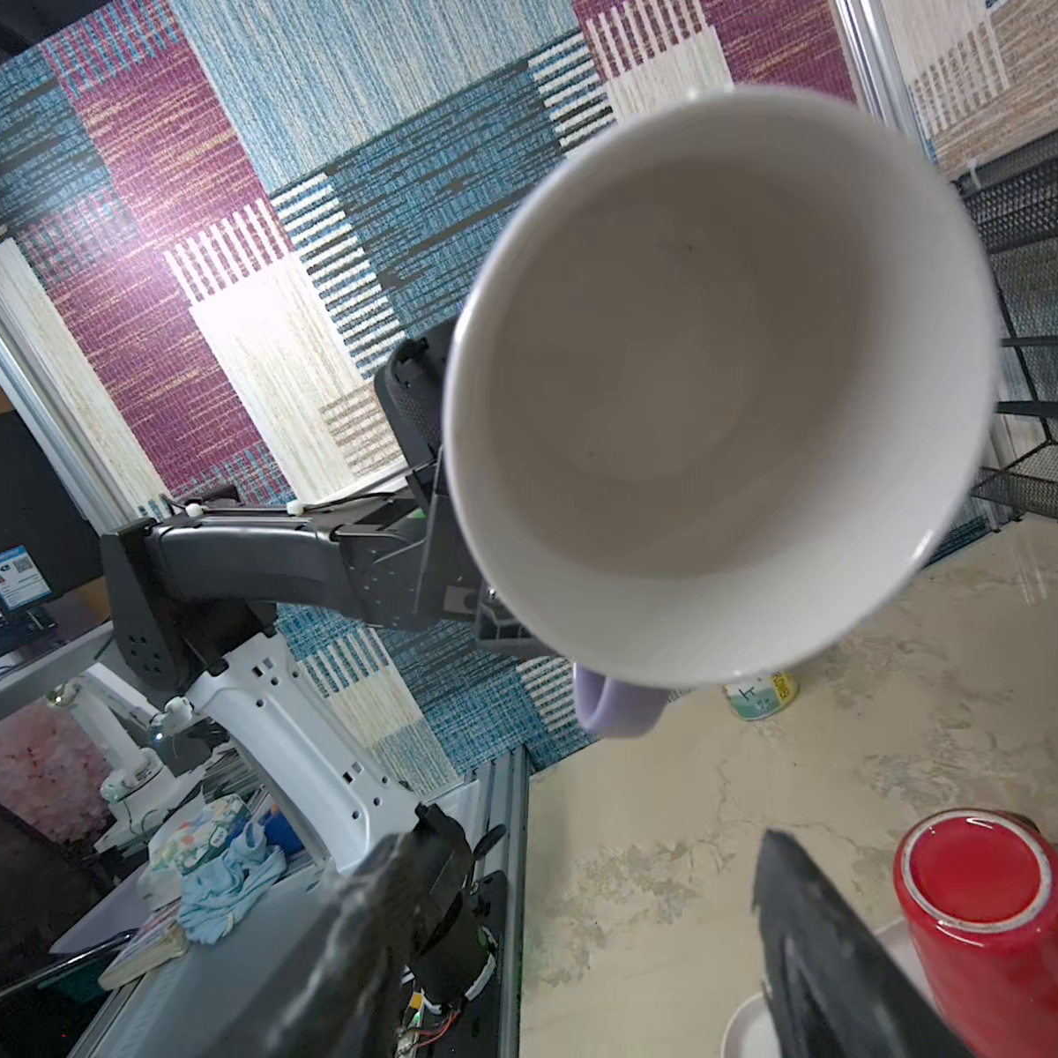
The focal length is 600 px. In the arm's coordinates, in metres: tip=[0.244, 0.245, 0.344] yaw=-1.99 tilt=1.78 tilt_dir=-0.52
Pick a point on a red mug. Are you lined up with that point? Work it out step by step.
Red mug: at (999, 927)
Spot straight below the gripper: below the picture
Error right in the picture ~ 0.106 m
Error up in the picture ~ 0.159 m
Picture right, in the arm's axes = (cos(yaw), sin(yaw)) = (cos(-1.99), sin(-1.99)) = (-0.407, -0.913)
Picture up, in the arm's axes = (-sin(yaw), cos(yaw)) = (0.913, -0.407)
Move = error right * picture right + error up * picture up = 0.106 * (-0.407, -0.913) + 0.159 * (0.913, -0.407) = (0.102, -0.161) m
New position = tip + move = (0.244, 0.245) + (0.102, -0.161) = (0.346, 0.084) m
Distance to move = sqrt(0.102**2 + (-0.161)**2) = 0.191 m
Lined up (within 0.02 m)? 0.191 >= 0.02, so no
